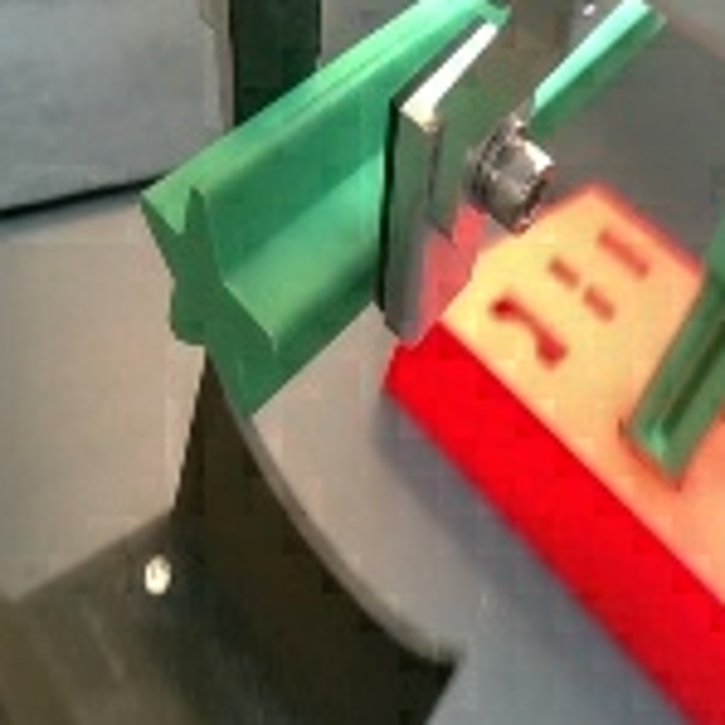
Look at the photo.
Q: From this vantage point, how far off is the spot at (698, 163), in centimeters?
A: around 56.9 cm
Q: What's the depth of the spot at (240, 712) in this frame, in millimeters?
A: around 265 mm
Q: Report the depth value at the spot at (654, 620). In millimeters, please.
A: around 350 mm
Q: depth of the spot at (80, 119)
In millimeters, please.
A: around 416 mm
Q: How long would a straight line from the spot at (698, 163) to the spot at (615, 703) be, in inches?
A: around 13.5 in
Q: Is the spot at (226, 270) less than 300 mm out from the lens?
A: yes
